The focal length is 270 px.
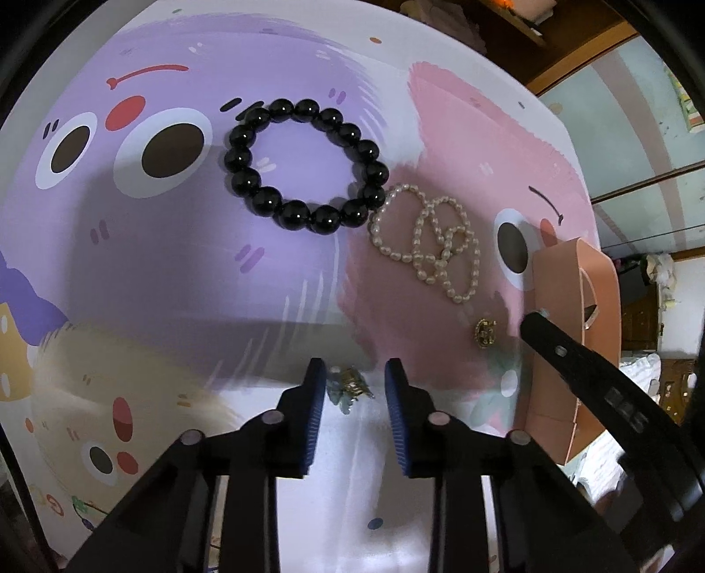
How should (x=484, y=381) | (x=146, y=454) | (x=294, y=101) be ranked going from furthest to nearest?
(x=484, y=381)
(x=294, y=101)
(x=146, y=454)

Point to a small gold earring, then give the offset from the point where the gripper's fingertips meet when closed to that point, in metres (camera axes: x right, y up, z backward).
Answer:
[484, 332], offset (0.088, 0.013, -0.032)

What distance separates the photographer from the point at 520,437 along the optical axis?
0.206 feet

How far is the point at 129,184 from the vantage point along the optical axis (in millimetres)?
105

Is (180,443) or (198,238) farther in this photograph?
(198,238)

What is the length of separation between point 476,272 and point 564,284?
8.0 centimetres

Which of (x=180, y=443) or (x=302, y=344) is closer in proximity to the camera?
(x=180, y=443)

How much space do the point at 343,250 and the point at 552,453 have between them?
214mm

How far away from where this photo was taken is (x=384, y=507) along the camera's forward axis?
13.3cm

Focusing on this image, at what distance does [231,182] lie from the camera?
0.125m

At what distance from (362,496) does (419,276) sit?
0.135m

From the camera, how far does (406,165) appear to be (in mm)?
159

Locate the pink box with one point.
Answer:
(554, 301)

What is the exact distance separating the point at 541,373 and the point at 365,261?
167mm

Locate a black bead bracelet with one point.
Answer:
(304, 162)

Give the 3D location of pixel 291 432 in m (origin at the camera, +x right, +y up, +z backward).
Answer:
(-0.018, -0.040, -0.074)

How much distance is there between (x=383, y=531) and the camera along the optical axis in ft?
0.429

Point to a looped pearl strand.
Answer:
[434,245]

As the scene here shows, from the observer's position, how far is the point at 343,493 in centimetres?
12.7

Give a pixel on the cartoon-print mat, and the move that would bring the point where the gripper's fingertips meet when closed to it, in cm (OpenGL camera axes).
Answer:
[176,273], offset (-8.5, 4.7, 1.8)

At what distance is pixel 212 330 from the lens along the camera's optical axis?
0.382 feet

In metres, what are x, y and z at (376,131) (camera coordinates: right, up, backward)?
(0.017, 0.112, -0.156)
